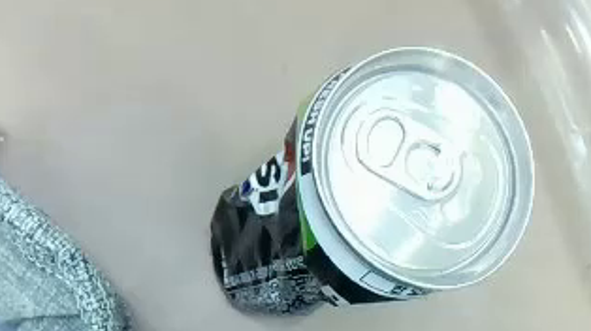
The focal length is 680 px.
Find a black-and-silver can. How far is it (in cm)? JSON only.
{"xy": [392, 194], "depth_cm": 14.0}
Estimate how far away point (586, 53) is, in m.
0.26
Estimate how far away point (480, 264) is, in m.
0.14
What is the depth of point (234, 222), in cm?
22.6
